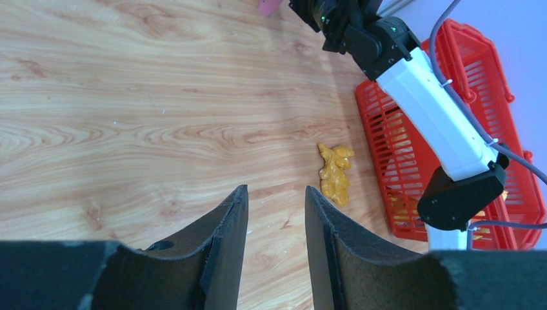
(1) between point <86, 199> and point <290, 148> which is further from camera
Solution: point <290, 148>
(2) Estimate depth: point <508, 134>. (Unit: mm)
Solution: about 674 mm
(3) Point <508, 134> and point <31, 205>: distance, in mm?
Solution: about 913 mm
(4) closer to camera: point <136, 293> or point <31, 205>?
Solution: point <136, 293>
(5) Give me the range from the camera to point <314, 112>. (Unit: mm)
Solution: about 588 mm
